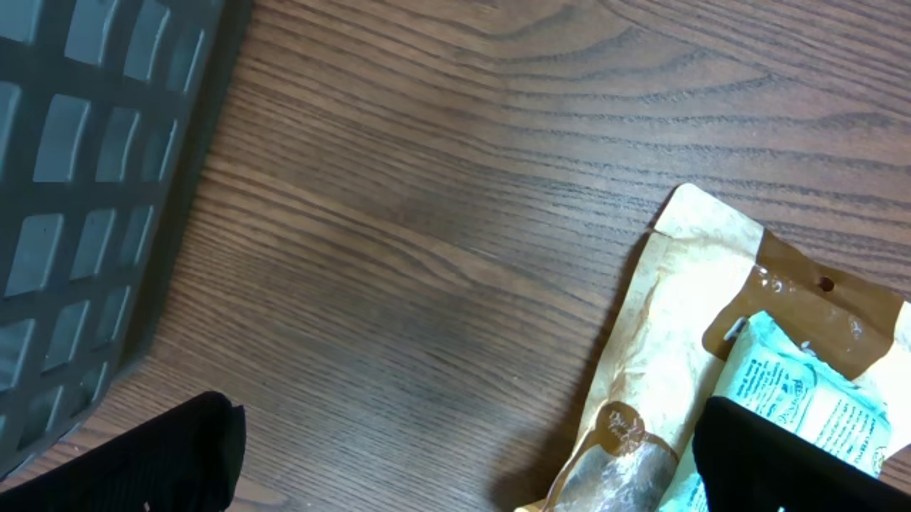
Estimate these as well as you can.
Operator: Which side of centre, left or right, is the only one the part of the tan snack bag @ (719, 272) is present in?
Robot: right
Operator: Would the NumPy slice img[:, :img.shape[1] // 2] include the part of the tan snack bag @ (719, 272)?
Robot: no
